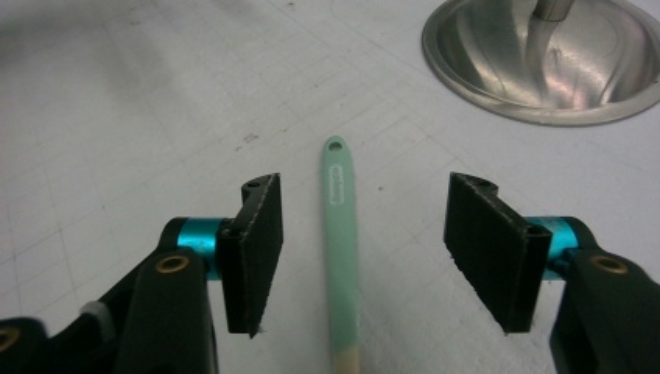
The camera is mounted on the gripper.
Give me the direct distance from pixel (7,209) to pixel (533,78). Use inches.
Around 12.3 in.

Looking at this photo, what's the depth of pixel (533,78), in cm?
Around 19.6 cm.

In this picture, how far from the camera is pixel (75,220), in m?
Around 0.181 m.

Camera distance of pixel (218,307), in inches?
Around 5.4 in.

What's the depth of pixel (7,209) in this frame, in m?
Around 0.191 m.

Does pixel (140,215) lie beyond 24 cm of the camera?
No.

